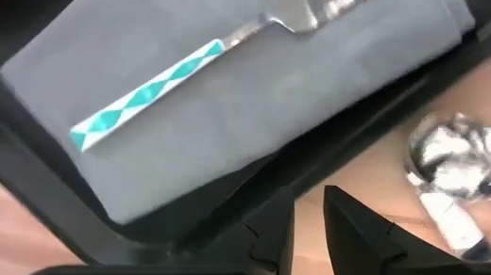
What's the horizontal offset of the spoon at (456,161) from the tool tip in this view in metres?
right by 0.075

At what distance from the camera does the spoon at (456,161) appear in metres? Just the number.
0.154

